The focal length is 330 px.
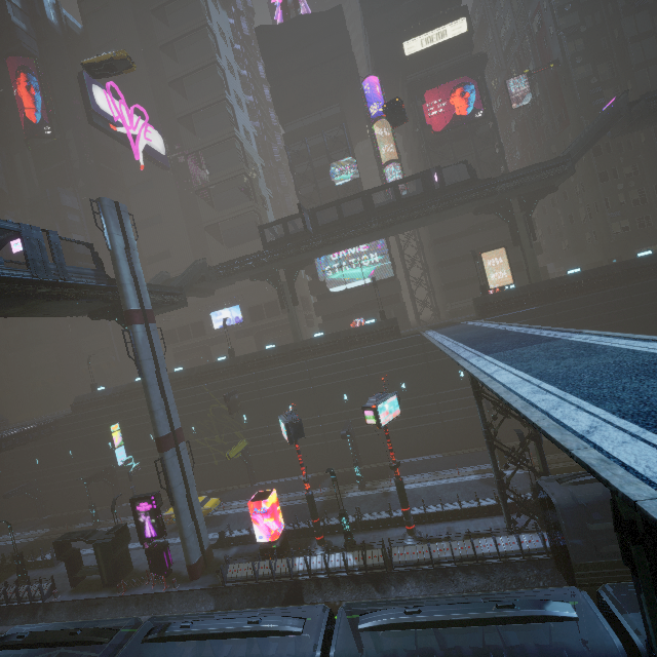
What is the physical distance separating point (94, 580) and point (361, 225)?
37794mm

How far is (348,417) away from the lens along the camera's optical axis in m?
34.1

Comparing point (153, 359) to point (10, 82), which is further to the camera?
point (10, 82)

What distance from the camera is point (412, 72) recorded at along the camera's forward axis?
42.5 meters

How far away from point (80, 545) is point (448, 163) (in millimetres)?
58851

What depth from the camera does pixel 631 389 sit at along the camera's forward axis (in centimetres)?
611

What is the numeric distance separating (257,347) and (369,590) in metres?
37.7

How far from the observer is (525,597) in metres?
15.9

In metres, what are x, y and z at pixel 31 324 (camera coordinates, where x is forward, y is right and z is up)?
(57.31, -51.85, 0.63)

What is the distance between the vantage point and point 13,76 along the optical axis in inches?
2287

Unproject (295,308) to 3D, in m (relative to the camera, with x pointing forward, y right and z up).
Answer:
(39.19, -3.98, 2.39)

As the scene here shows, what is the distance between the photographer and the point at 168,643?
1302cm

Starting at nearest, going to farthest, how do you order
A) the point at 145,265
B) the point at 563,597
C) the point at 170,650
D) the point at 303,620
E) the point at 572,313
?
the point at 303,620
the point at 170,650
the point at 563,597
the point at 572,313
the point at 145,265

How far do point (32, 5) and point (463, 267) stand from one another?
84.4m

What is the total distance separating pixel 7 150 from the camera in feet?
194

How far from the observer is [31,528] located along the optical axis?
39.7 m

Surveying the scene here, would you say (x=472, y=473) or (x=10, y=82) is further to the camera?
(x=10, y=82)

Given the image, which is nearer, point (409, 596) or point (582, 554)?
point (582, 554)

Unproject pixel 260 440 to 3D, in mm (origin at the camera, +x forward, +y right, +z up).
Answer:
(36156, -7514, -12372)

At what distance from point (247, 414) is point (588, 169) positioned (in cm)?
4763

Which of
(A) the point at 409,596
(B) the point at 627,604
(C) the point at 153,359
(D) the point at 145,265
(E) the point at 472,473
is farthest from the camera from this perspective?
(D) the point at 145,265

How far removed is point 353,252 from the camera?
143 ft

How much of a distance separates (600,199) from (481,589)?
41.4 meters
